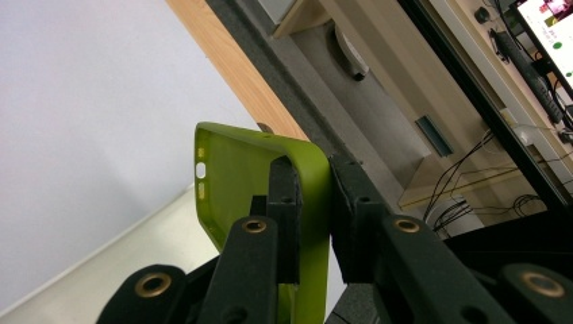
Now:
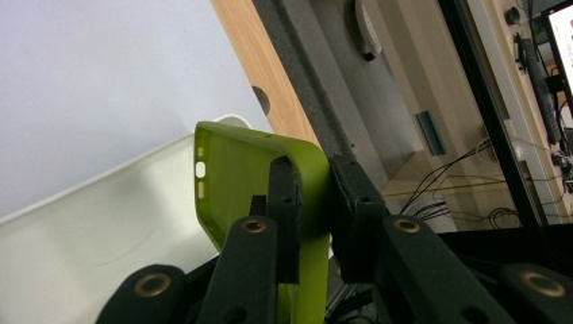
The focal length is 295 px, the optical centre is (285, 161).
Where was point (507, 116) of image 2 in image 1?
[503, 106]
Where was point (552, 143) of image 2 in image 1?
[555, 122]
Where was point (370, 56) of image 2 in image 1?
[360, 76]
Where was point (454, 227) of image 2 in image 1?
[481, 223]
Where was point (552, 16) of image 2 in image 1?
[520, 8]
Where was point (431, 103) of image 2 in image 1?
[426, 106]
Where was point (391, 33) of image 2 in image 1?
[373, 51]
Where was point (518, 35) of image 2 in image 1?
[492, 31]
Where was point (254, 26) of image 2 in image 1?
[249, 71]
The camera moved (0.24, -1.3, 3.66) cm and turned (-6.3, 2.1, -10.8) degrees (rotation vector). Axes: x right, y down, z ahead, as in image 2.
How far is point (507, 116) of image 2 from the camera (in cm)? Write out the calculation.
Same point in image 1: (503, 106)
Lens distortion: small
With the camera's turn undone = (503, 106) rotated by (6.3, -2.1, 10.8) degrees = (500, 115)
Shift in x = 500 − 507 = -7 px, too small to triangulate
Depth ≈ 109.4 cm
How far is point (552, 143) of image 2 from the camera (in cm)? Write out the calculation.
Same point in image 1: (555, 122)
Lens distortion: small
With the camera's turn undone = (555, 122) rotated by (6.3, -2.1, 10.8) degrees = (544, 140)
Shift in x = 544 − 552 = -8 px, too small to triangulate
Depth ≈ 115.4 cm
